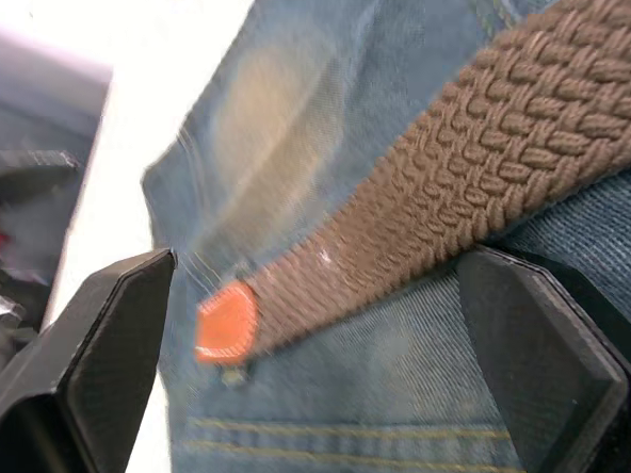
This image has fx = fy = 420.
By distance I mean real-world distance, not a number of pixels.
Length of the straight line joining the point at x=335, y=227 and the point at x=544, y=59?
roughly 6.4 centimeters
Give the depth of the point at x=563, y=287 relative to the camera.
roughly 6.9 centimeters
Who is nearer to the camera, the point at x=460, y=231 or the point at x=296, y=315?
the point at x=460, y=231
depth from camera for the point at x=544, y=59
roughly 7.8 centimeters
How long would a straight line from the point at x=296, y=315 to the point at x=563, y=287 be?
roughly 8.2 centimeters
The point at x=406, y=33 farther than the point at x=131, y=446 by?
roughly 5.4 centimeters
